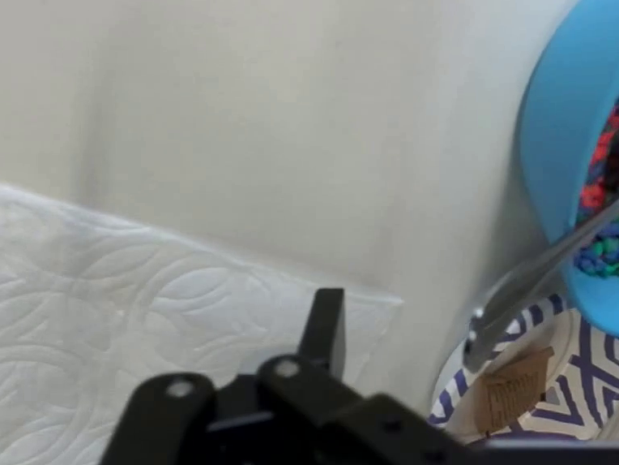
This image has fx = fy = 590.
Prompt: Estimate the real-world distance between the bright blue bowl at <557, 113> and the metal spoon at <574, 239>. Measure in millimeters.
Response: Around 45 mm.

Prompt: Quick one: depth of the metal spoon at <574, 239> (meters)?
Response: Around 0.200 m.

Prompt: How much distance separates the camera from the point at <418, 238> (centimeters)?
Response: Around 25.2 cm.

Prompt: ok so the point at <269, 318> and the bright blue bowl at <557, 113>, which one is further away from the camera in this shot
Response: The point at <269, 318>.

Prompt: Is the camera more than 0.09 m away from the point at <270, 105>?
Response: Yep.

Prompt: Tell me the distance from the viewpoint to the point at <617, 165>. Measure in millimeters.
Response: Around 237 mm.

